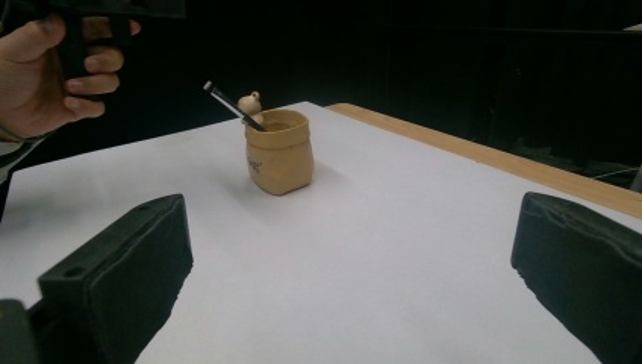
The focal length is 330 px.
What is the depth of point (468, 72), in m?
1.367
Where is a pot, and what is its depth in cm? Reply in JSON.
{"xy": [279, 152], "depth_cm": 34.8}
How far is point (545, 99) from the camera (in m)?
1.577
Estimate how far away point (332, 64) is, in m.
1.304
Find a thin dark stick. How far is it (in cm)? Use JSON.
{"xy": [233, 105], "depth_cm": 34.5}
